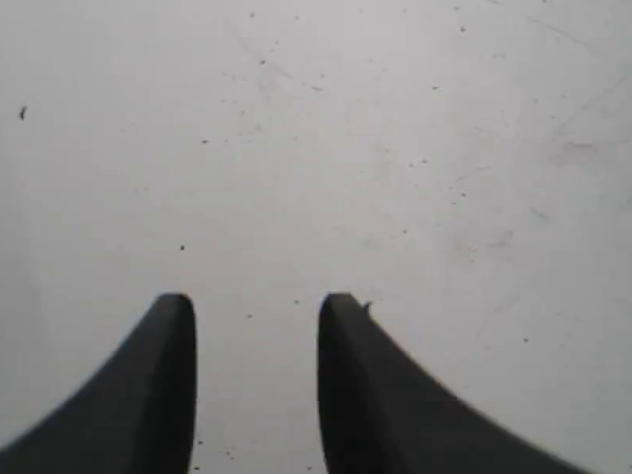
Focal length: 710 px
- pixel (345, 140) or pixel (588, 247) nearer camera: Pixel (345, 140)
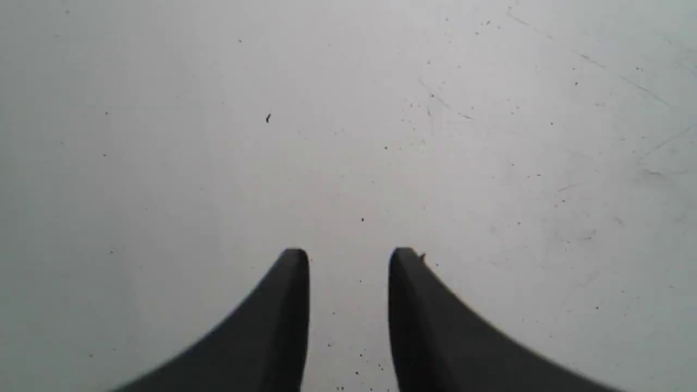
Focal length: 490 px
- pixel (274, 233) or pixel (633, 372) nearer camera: Pixel (274, 233)
